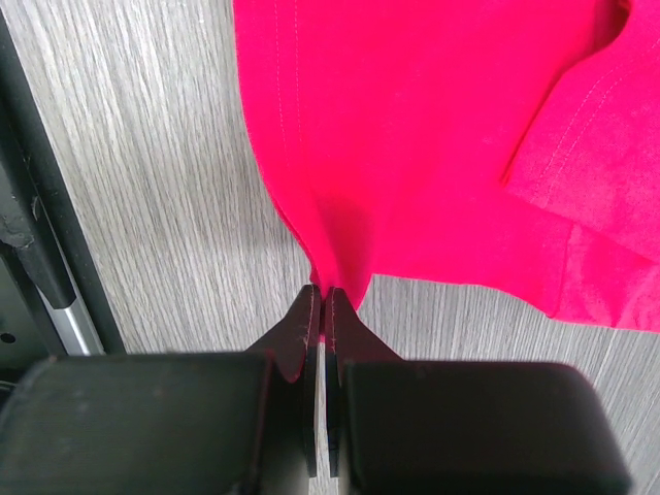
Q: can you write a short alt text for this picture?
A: a dark gripper pinches the edge of a piece of bright pinkish-red fabric on a gray surface.
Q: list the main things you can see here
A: red cloth, black gripper fingers, gray tabletop, black and silver equipment
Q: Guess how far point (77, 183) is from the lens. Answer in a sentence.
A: From where the picture was taken, point (77, 183) is about 0.167 m away.
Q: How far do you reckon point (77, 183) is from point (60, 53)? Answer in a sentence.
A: A straight line from point (77, 183) to point (60, 53) would be 0.050 m long.
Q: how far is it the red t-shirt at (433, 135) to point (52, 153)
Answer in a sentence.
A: The 3D distance between the red t-shirt at (433, 135) and point (52, 153) comes to 0.158 m.
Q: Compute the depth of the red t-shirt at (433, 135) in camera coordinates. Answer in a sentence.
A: The red t-shirt at (433, 135) is at a depth of 0.173 m.
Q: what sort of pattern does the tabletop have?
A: streaky gray wood grain
